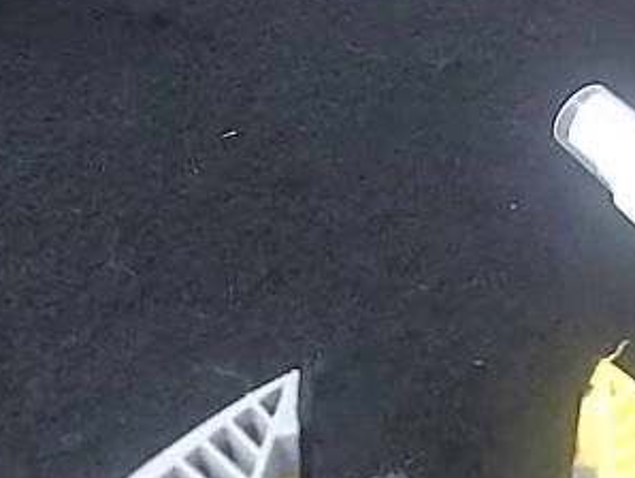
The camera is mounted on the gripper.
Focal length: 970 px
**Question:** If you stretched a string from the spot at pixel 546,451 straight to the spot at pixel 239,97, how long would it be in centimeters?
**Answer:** Estimated: 12.1 centimeters.

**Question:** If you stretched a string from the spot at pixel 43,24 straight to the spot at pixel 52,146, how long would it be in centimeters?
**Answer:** Estimated: 5.3 centimeters.

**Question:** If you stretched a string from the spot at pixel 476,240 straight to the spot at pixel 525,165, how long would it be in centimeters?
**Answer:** Estimated: 2.6 centimeters.

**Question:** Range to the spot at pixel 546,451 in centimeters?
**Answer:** 18.4 centimeters.

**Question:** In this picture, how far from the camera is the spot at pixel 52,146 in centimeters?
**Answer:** I'd estimate 24.4 centimeters.

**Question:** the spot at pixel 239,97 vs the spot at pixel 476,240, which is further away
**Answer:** It would be the spot at pixel 239,97.

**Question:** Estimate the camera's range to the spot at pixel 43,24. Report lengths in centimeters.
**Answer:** I'd estimate 28.1 centimeters.

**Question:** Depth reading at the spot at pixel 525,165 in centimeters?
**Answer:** The depth is 23.0 centimeters.

